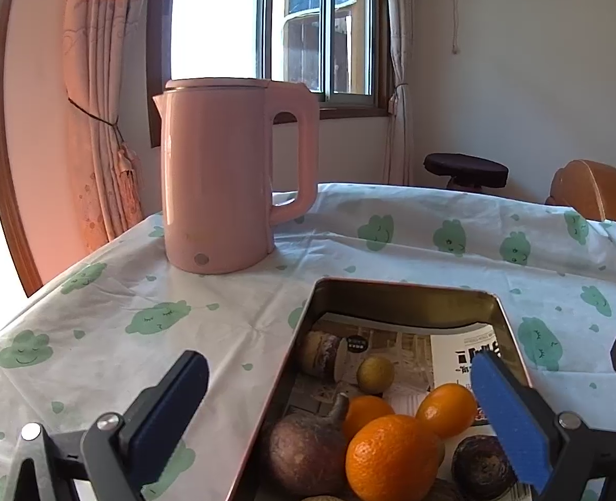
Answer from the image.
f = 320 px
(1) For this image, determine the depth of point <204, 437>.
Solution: It's 16.9 centimetres away.
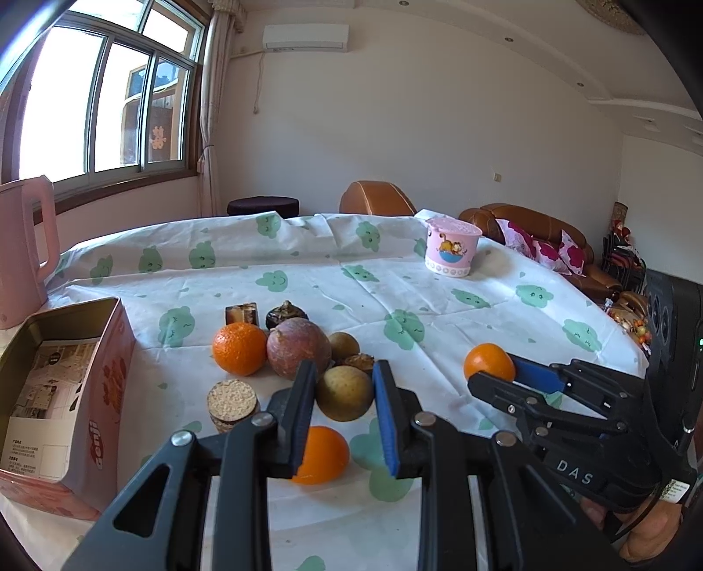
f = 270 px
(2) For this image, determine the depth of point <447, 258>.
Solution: It's 41.9 centimetres away.
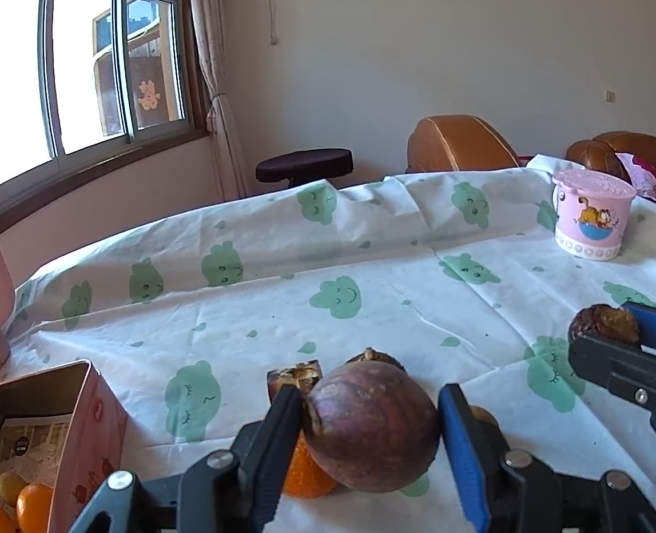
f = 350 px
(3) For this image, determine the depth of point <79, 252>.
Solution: It's 36.5 centimetres away.
